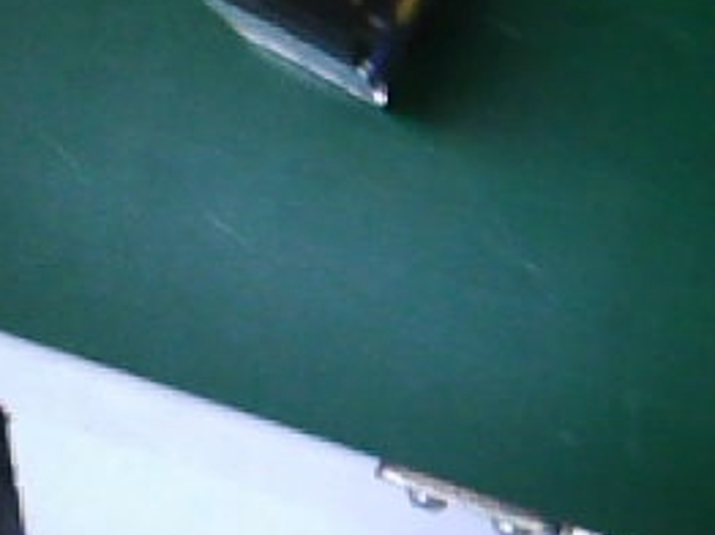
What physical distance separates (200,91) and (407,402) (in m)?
0.069

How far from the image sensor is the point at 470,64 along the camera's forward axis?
0.799 feet

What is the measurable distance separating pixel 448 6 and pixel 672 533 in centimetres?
10.1

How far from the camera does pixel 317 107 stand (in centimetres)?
24.6

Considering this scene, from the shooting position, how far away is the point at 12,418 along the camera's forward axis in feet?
1.051

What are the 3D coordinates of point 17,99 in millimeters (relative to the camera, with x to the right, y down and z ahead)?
(-63, -32, 255)

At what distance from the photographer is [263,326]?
0.793 feet

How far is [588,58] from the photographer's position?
0.789ft

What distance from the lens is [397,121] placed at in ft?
0.800

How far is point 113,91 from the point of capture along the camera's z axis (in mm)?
252

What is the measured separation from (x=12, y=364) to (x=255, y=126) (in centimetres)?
10.7

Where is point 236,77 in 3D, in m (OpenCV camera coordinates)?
(-0.023, -0.035, 0.249)

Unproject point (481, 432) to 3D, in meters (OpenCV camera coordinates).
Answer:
(0.021, 0.028, 0.233)

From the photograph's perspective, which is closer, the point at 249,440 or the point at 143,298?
the point at 143,298

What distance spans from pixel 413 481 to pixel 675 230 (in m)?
0.063

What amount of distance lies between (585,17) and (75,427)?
6.05 inches

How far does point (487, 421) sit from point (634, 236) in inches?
1.62

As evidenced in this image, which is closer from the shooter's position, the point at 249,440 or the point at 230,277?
the point at 230,277

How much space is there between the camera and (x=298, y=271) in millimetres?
242

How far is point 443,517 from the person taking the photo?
30.3 centimetres

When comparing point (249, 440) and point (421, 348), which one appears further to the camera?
point (249, 440)
